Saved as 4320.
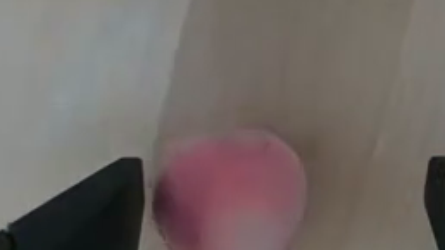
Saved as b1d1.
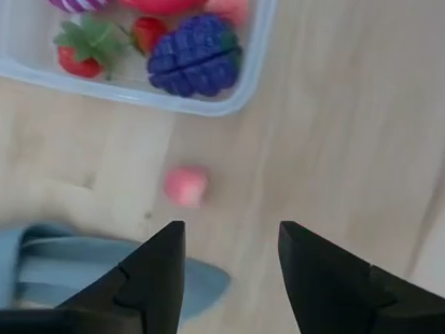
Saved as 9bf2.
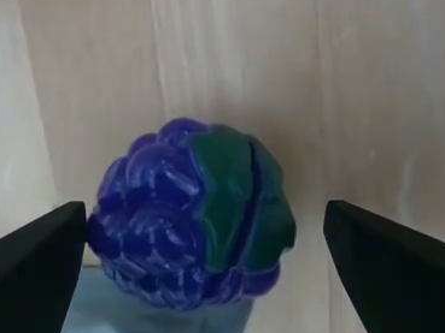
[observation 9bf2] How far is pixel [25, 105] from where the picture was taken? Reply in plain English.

Pixel [25, 105] appears at a camera distance of 13.3 centimeters.

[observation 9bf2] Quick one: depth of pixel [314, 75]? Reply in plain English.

The estimated depth of pixel [314, 75] from the camera is 11.1 centimeters.

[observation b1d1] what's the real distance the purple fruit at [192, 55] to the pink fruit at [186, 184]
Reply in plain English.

Measured in 3D, the distance from the purple fruit at [192, 55] to the pink fruit at [186, 184] is 8.5 centimeters.

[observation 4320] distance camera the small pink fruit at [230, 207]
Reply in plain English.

The estimated depth of the small pink fruit at [230, 207] from the camera is 10.9 centimeters.

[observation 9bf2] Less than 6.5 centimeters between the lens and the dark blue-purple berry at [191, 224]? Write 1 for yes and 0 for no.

0

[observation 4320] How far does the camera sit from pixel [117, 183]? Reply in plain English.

Relative to the camera, pixel [117, 183] sits at a depth of 9.3 centimeters.

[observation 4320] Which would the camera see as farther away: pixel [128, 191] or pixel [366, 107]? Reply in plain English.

Comparing how far pixel [128, 191] and pixel [366, 107] are from the camera, the farther is pixel [366, 107].

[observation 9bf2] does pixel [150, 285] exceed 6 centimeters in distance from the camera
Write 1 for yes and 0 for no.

1

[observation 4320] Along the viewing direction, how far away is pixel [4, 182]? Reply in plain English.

Pixel [4, 182] sits 13.0 centimeters from the camera.

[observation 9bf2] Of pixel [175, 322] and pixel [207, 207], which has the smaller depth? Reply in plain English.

Looking at pixel [175, 322] and pixel [207, 207], the camera sits closer to pixel [207, 207].

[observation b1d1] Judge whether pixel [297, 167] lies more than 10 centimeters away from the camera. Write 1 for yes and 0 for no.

1

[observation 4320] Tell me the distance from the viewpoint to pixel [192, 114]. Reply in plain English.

The estimated depth of pixel [192, 114] from the camera is 12.6 centimeters.

